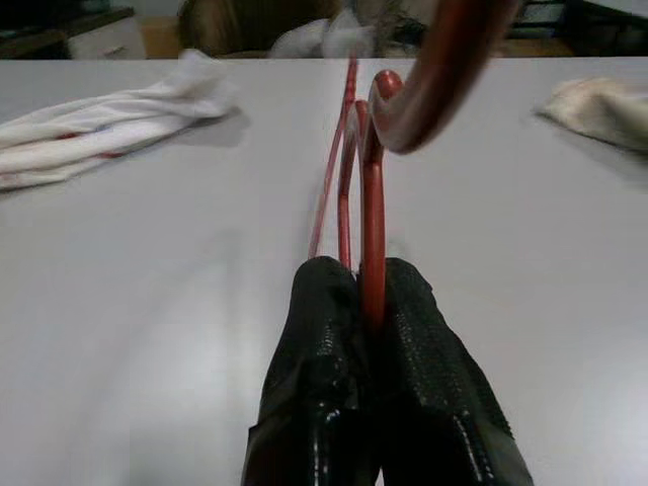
Q1. Which is the closer of the two, the spot at 397,330 or the spot at 248,133?
A. the spot at 397,330
B. the spot at 248,133
A1. A. the spot at 397,330

Q2. Which is the closer of the two, the spot at 156,453 or the spot at 225,138?
A. the spot at 225,138
B. the spot at 156,453
A2. B. the spot at 156,453

Q3. Which is the closer of the two, the spot at 28,184 or the spot at 547,133?
A. the spot at 547,133
B. the spot at 28,184
A3. B. the spot at 28,184

Q4. The spot at 392,132 — depth?
A. 116 millimetres
B. 65 millimetres
C. 206 millimetres
A4. B. 65 millimetres

Q5. Measure the straight-line distance from the spot at 547,133 to the spot at 225,138.
A. 645 millimetres
B. 319 millimetres
C. 158 millimetres
A5. B. 319 millimetres

Q6. How far does the spot at 28,184 sit from the spot at 397,330?
A. 381 millimetres
B. 667 millimetres
A6. A. 381 millimetres

Q7. What's the 3D distance the spot at 156,453 to the spot at 392,132?
A. 157 millimetres
B. 109 millimetres
A7. A. 157 millimetres

